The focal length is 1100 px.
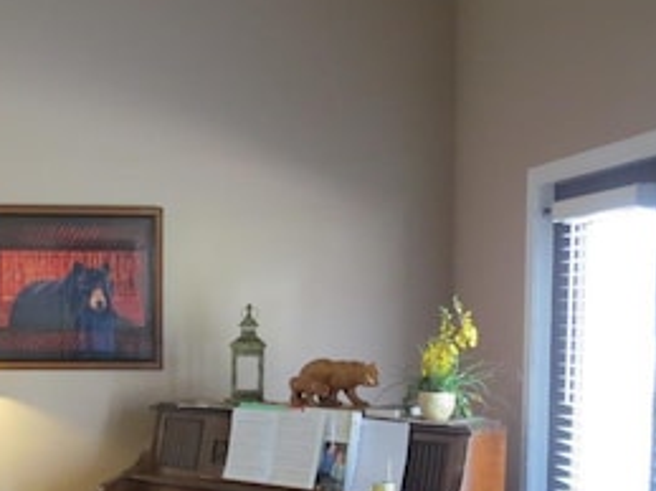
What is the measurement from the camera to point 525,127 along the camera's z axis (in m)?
3.96

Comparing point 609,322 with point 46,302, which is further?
point 46,302

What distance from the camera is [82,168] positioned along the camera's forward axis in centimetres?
442

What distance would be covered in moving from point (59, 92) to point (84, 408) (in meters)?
1.27

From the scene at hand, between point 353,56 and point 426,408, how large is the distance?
1.63 m

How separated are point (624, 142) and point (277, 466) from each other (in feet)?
4.97

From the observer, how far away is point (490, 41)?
4.33 metres

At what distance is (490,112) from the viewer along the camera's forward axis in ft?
14.1

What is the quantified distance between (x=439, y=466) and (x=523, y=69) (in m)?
1.42

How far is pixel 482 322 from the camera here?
426 cm

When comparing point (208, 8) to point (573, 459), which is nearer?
point (573, 459)

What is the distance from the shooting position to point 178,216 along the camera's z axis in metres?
4.47

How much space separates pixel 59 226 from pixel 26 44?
73 cm

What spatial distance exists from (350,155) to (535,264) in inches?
42.4

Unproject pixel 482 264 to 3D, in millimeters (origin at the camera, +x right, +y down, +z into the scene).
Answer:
(582, 80, 4308)

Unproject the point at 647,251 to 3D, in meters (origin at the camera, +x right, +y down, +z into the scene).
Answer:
(0.89, 0.03, 3.23)

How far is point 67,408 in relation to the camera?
14.3 ft

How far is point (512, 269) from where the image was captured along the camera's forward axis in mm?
4004

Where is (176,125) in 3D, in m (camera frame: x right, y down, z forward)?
(-0.62, -0.48, 4.50)

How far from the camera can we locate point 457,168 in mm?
4635
